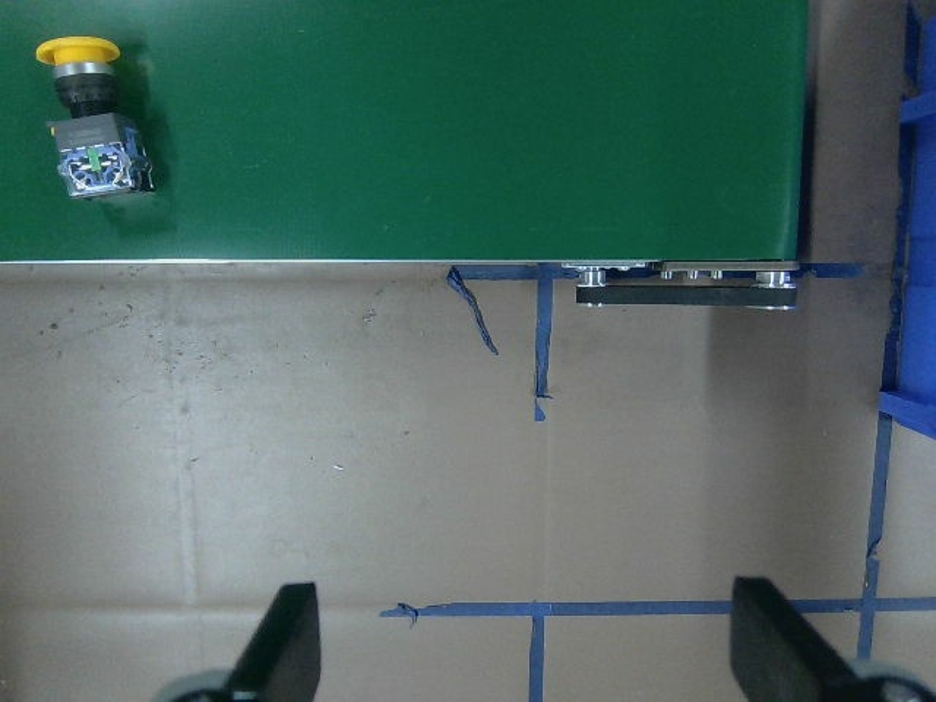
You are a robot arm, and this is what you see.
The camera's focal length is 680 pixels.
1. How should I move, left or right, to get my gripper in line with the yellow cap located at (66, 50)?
left
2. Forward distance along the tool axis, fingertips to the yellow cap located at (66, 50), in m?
0.215
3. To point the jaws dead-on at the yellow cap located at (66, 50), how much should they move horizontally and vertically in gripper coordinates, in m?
0.224 to the left, 0.192 up
